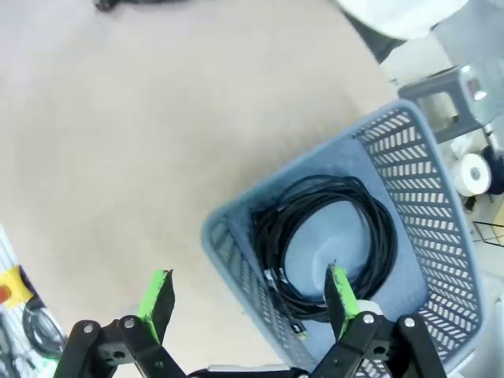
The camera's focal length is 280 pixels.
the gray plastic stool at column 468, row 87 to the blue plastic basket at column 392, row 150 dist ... 981 mm
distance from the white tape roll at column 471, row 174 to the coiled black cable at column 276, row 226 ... 1438 mm
